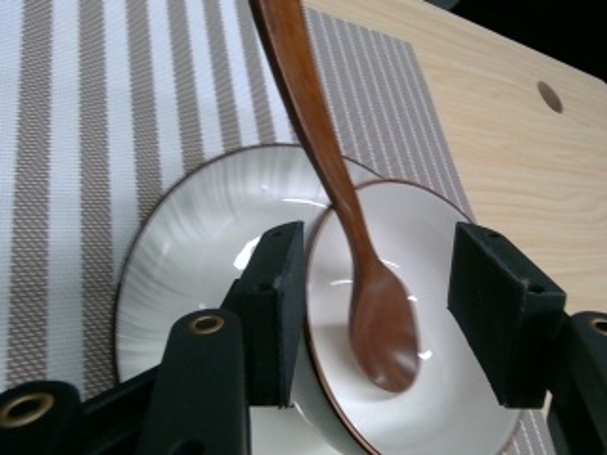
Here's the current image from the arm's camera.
the brown wooden spoon at pixel (359, 236) further from lens than the white plate at pixel (177, 256)
True or false?
Answer:
false
By how much does the camera's distance to the point at (200, 46) exceed its distance to the point at (431, 302)?
Answer:
6 centimetres
What distance is the point at (158, 181) from the camera at?
Answer:
21 centimetres
Kindly provide the distance between the brown wooden spoon at pixel (359, 236) and the white bowl at pixel (435, 249).
Answer:
6 centimetres
How much distance lies between the point at (175, 162) and the white plate at pixel (177, 256), point to point?
Answer:
6 centimetres
What is the direct line distance between the point at (158, 181) and the point at (169, 135)?
Answer:
3 centimetres
Can you tell how far the white bowl at pixel (435, 249) is from the camera?
Answer:
20 centimetres
